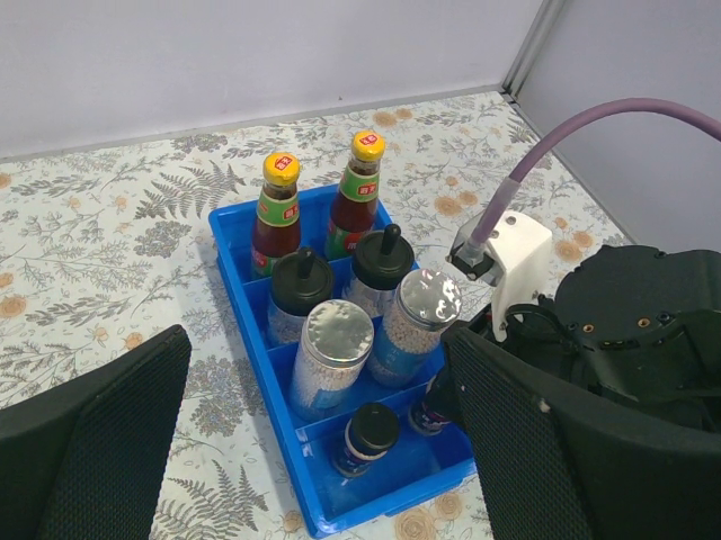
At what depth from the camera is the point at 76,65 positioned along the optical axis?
23.05 inches

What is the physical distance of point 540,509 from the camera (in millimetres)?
92

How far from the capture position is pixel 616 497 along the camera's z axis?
6.8cm

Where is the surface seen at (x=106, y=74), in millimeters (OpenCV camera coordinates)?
(-333, -256, 612)

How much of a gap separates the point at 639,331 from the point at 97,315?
516mm

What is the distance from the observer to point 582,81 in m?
0.83

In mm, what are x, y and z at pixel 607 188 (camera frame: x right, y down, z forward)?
(416, -138, 844)

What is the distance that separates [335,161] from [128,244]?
0.32 m

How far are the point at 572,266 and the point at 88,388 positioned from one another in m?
0.70

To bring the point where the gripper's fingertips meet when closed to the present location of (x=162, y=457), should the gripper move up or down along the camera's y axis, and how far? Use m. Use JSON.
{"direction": "down", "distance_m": 0.028}

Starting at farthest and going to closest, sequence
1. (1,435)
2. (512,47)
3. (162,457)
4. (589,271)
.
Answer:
(512,47) → (589,271) → (162,457) → (1,435)

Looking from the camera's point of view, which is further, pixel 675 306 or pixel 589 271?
pixel 589 271

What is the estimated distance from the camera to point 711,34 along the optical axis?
657mm

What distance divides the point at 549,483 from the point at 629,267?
0.577ft

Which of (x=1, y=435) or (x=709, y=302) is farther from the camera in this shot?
(x=709, y=302)

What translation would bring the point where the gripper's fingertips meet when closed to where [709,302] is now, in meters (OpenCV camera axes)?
(0.150, -0.007, 0.052)

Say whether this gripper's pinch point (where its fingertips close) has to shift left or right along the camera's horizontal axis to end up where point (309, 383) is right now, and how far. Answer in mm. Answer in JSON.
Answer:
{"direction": "left", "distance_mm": 34}

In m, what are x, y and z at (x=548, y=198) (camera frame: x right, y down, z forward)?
(0.289, -0.111, 0.770)

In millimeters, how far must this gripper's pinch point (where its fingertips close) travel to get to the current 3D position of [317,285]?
311

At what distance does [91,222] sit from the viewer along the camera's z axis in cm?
59.0

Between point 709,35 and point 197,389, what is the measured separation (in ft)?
2.55

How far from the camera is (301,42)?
0.70 m

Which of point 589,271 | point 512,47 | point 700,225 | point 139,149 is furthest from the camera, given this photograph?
point 512,47

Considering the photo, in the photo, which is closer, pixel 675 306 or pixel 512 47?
pixel 675 306

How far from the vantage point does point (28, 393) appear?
460mm

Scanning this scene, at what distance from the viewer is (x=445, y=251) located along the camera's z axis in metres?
0.67

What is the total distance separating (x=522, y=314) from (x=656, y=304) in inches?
4.29
